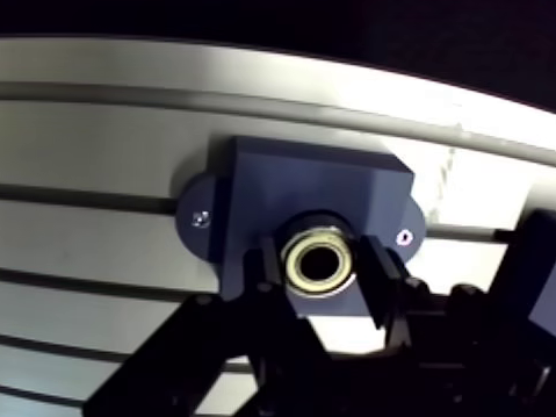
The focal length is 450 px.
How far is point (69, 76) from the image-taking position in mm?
168

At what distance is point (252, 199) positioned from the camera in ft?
0.580

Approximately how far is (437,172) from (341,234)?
0.065 m

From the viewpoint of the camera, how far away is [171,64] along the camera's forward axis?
172 millimetres

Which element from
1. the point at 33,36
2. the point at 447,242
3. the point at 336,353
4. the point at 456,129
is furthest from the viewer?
the point at 336,353

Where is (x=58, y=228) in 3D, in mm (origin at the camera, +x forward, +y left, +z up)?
(197, 106, -10)

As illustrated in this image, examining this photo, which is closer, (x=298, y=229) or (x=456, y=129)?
(x=298, y=229)

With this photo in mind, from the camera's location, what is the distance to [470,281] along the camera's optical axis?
0.790 feet

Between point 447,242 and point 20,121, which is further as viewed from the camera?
point 447,242

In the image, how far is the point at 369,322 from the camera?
0.801 ft

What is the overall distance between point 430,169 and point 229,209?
99mm

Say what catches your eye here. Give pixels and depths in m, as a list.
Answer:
- blue housing (315, 182): 0.177 m
- desk (41, 138): 0.178 m
- bearing (318, 259): 0.185 m

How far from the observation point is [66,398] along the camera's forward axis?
25.1 centimetres

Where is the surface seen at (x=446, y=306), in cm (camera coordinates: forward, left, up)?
(13.2, -5.4, -3.0)

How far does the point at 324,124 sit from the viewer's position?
19.4 centimetres

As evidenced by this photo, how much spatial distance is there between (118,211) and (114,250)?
2.1cm

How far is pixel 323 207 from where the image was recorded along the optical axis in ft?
0.596

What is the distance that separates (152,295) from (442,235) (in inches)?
6.17
